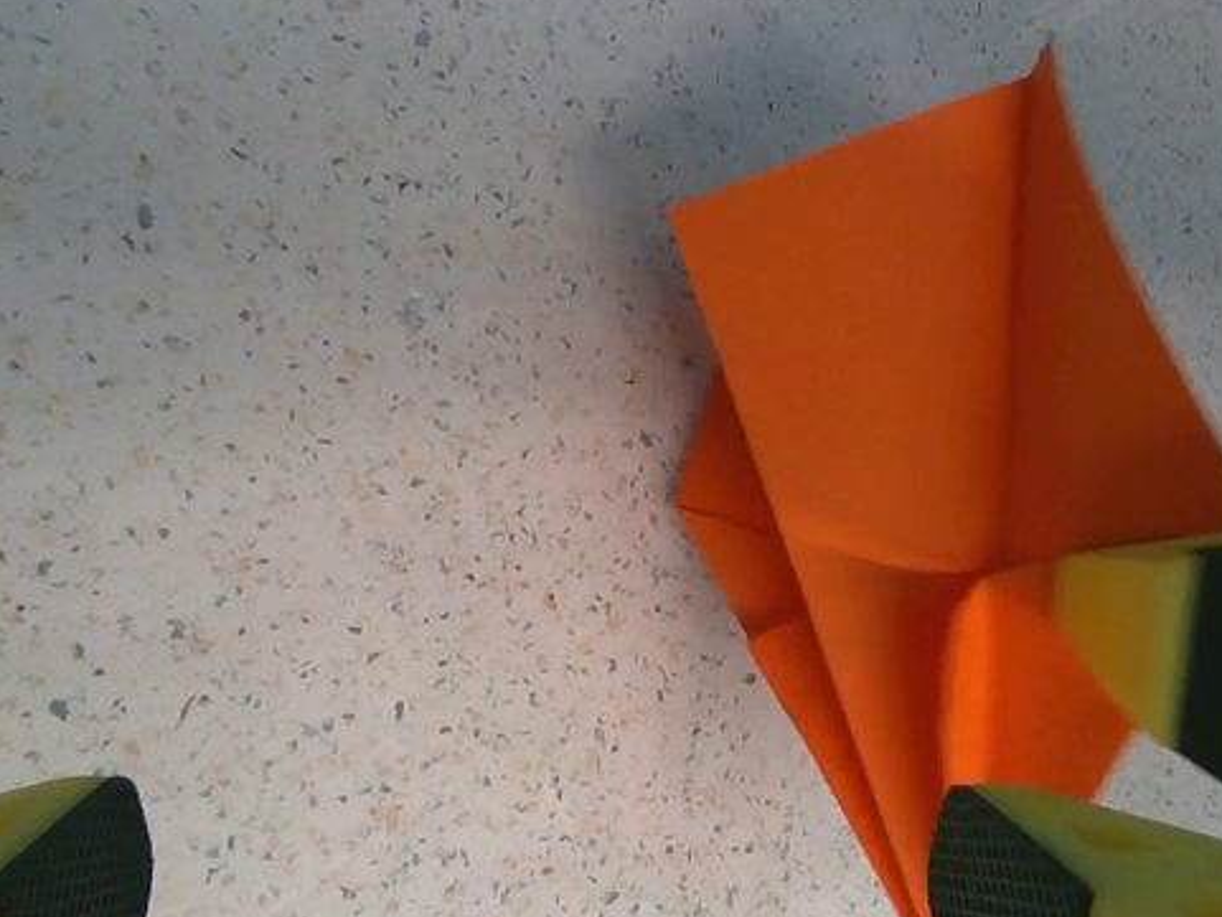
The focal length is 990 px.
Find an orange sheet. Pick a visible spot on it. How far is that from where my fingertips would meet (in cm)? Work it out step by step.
Where the fingertips would meet: pixel (536, 831), depth ≈ 9.3 cm
Orange sheet: pixel (948, 407), depth ≈ 21.8 cm
Ahead = object depth − fingertip depth = 21.8 − 9.3 = 12.5 cm
Right of the fingertips ≈ 9.3 cm
Down from the fingertips ≈ -4.8 cm
Total distance = √(ahead² + right² + down²) = √(12.5² + 9.3² + (-4.8)²) = 16.3 cm
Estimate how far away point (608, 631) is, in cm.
26.0
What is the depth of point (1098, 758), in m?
0.20
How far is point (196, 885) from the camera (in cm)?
20.9
